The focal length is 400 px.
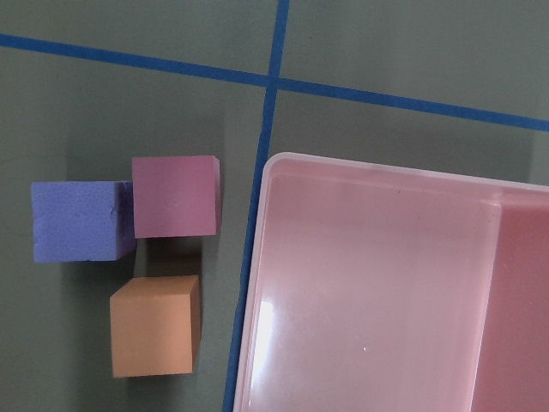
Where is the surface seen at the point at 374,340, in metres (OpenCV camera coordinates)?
(0.094, 0.127, 0.371)

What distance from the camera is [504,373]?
35.2 cm

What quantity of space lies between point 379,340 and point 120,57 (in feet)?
1.131

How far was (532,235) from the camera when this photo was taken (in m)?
0.340

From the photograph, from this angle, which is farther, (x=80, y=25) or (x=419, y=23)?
(x=419, y=23)

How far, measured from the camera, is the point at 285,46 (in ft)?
1.146

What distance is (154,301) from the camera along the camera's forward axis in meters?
0.297

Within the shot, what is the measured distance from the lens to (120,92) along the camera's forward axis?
341 mm

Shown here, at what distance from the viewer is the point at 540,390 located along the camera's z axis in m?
0.317

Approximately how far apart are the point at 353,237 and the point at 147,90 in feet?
0.736

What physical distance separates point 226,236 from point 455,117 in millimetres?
239

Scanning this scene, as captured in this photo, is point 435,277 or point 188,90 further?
point 435,277

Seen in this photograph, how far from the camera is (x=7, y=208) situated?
0.340 m

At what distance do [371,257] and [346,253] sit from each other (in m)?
0.023

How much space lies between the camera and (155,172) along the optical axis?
29.1cm

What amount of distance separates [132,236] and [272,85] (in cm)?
17.9

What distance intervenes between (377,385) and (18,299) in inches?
13.18

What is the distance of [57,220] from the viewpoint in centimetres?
28.7

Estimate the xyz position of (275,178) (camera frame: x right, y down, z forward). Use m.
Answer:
(0.001, -0.024, 0.354)

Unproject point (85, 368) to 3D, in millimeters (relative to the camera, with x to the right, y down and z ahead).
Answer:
(-170, 147, 354)

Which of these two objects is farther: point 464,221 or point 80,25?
point 464,221
